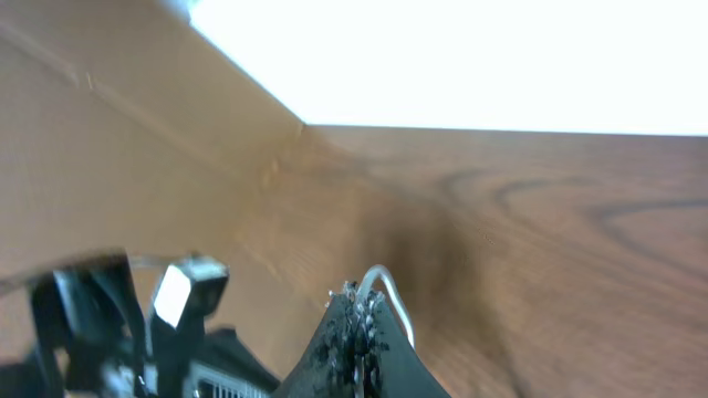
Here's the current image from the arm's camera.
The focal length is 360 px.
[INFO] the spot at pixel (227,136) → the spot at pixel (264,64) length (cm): 19.0
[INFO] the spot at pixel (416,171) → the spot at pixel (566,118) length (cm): 22.2
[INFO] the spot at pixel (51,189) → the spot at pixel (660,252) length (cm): 93.1
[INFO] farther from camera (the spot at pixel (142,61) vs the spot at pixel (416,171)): spot at pixel (142,61)
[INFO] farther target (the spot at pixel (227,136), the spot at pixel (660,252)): spot at pixel (227,136)
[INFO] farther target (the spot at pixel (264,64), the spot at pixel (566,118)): spot at pixel (264,64)
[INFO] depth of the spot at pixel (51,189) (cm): 68.5
